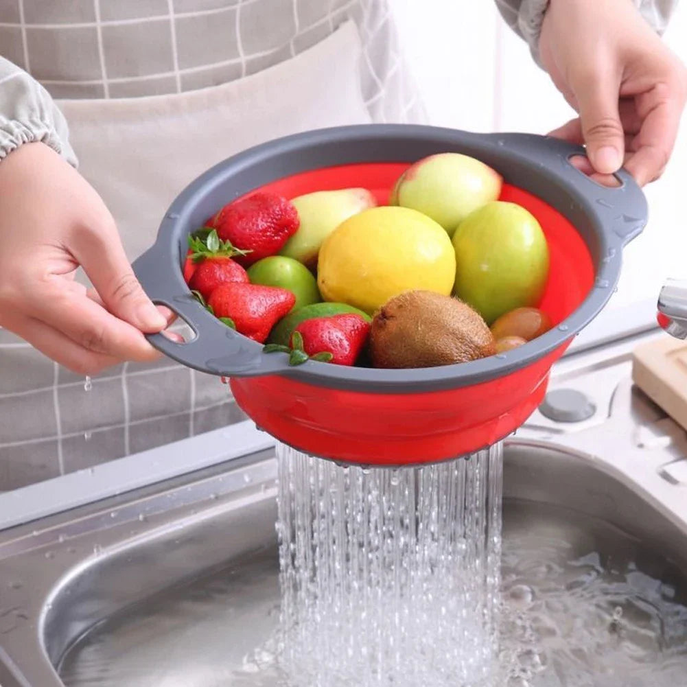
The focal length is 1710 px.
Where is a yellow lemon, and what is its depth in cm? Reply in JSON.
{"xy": [385, 257], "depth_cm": 92.9}
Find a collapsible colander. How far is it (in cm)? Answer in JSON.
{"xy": [419, 393], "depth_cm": 82.4}
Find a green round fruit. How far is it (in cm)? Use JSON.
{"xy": [499, 259], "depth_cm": 94.3}
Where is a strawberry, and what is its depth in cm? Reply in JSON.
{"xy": [327, 339], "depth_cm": 86.8}
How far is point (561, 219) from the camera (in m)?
0.972
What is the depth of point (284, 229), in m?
0.958
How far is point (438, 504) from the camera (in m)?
1.028
